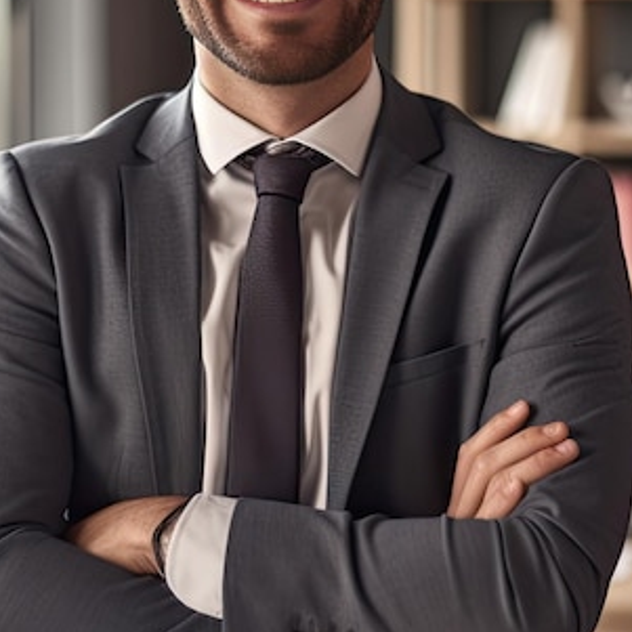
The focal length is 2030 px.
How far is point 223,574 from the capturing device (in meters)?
1.67

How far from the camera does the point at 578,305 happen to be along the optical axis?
6.13 ft

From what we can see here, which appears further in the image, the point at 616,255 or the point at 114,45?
the point at 114,45

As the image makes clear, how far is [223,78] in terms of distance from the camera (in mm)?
1964

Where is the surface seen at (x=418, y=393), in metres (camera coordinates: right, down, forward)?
(0.09, 0.07, 1.87)

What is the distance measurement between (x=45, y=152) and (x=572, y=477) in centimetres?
62

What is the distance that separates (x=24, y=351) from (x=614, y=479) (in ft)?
1.82

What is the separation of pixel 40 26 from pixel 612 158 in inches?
55.8

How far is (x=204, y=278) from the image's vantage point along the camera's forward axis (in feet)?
6.36

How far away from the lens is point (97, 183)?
6.47 feet

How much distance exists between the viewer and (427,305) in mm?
1886

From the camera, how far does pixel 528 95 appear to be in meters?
4.86

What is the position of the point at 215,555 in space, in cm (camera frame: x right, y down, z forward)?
(-8, 20, 171)

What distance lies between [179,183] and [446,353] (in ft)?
1.01

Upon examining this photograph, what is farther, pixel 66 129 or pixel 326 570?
pixel 66 129

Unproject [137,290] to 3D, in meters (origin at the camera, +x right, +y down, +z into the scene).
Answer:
(-0.17, -0.02, 1.90)

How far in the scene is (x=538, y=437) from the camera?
1789mm

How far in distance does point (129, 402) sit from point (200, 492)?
107mm

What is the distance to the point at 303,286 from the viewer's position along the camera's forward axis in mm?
1909

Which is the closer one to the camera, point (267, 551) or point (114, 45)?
point (267, 551)

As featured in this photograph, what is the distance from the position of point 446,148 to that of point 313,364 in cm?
26
